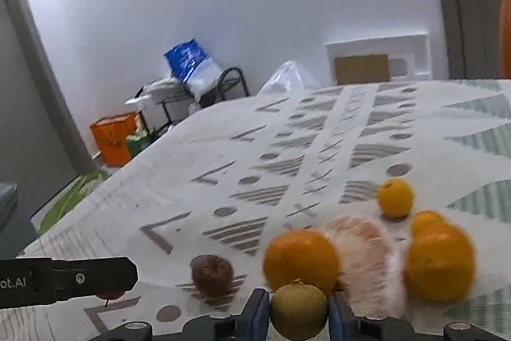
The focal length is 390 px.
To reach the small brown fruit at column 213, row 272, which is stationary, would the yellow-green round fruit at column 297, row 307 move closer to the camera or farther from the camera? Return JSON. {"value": "farther"}
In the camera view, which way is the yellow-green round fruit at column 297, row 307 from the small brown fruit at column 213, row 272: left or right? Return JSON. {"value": "right"}
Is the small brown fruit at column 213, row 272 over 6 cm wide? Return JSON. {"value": false}
